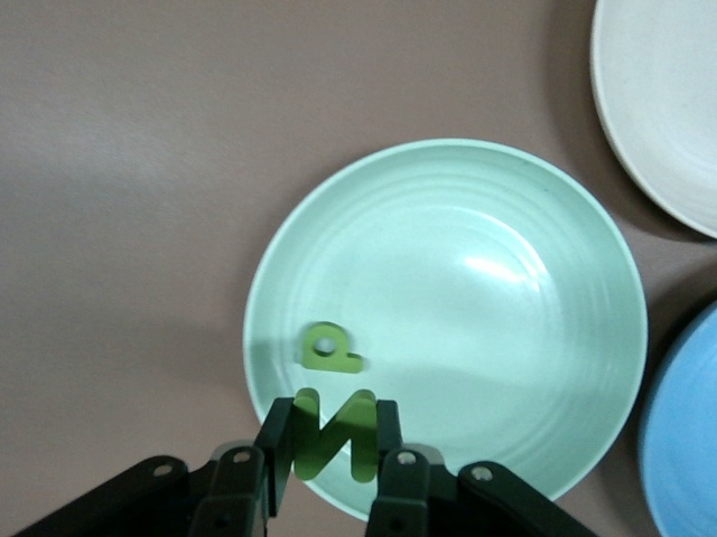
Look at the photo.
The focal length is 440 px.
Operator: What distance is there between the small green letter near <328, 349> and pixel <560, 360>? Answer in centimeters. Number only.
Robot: 12.5
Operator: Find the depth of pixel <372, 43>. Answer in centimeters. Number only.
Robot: 22.1
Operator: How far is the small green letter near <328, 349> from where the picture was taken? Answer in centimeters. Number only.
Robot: 22.9
